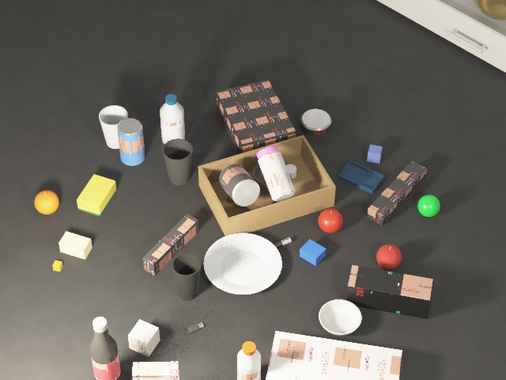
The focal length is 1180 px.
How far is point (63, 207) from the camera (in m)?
3.065
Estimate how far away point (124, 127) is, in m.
3.090
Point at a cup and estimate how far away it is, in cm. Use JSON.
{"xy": [178, 160], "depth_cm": 303.1}
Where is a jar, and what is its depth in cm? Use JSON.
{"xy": [275, 173], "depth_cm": 297.9}
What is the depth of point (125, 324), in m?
2.818
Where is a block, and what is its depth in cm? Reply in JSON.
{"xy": [312, 252], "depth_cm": 293.3}
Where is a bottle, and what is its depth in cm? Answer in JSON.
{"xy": [104, 352], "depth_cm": 258.1}
